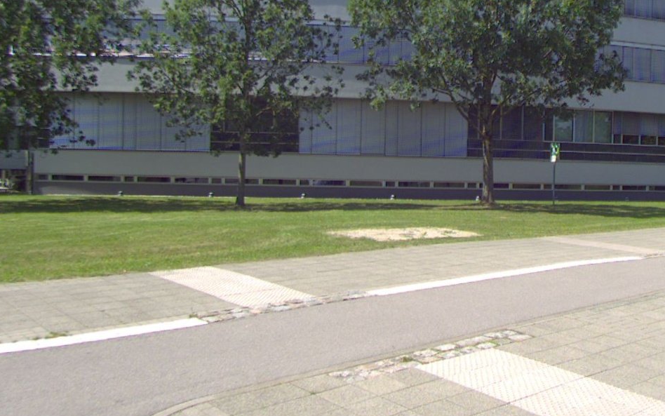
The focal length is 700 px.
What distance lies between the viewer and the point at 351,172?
111ft

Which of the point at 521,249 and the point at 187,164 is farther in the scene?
the point at 187,164

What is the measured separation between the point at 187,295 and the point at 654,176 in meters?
34.8

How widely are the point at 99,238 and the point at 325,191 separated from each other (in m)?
22.1

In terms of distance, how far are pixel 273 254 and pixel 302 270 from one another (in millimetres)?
1454

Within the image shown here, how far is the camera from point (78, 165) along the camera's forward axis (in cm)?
3467

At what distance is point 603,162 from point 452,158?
27.9ft

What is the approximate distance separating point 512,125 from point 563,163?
137 inches

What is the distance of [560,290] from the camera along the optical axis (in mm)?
8049

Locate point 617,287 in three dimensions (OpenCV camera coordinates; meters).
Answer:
(3.49, 0.95, 8.25)

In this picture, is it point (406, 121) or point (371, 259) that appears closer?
point (371, 259)

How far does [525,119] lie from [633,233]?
20.5 metres

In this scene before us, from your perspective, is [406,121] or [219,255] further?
[406,121]

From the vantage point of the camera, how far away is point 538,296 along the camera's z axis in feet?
25.3

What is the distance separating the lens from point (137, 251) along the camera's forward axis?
35.3 feet

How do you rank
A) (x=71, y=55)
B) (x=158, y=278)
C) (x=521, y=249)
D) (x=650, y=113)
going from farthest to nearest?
(x=650, y=113) → (x=71, y=55) → (x=521, y=249) → (x=158, y=278)

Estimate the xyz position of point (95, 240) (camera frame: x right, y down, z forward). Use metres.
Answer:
(-3.85, 0.51, 11.93)

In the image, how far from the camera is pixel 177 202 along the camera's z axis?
2751 centimetres

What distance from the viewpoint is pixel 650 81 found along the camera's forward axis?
35.4 metres

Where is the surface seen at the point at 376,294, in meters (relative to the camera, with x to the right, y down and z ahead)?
(0.51, 0.92, 7.78)

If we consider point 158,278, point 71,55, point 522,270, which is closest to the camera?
point 158,278

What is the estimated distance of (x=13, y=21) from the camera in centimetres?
2319

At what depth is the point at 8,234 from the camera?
13095 millimetres
